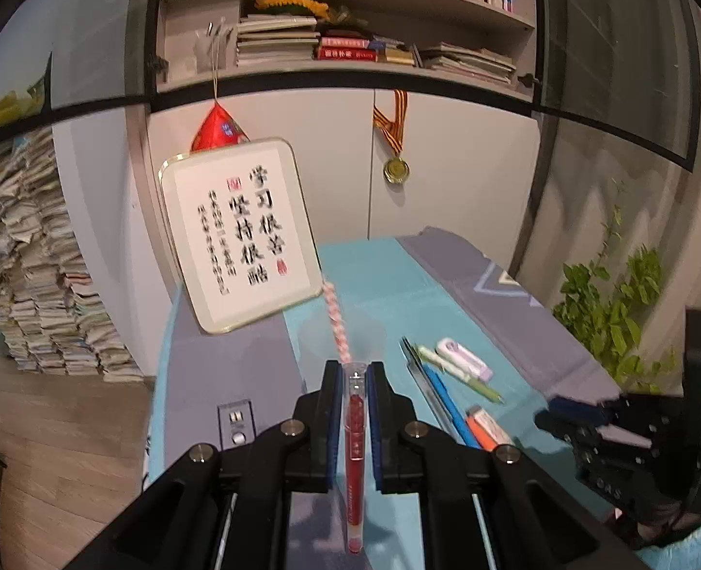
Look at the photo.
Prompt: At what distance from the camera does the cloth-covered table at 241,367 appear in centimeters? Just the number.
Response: 33.0

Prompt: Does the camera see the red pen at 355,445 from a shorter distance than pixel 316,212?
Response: yes

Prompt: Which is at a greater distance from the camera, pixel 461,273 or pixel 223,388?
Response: pixel 461,273

